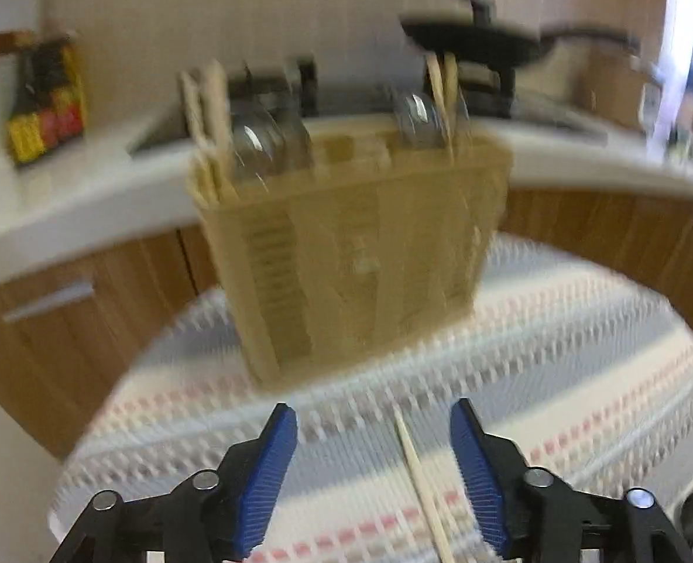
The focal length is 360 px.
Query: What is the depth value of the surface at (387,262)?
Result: roughly 202 mm
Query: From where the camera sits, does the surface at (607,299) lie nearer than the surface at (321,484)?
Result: no
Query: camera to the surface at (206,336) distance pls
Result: roughly 275 mm
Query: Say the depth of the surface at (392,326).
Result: roughly 241 mm
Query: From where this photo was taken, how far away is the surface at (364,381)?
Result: roughly 241 mm
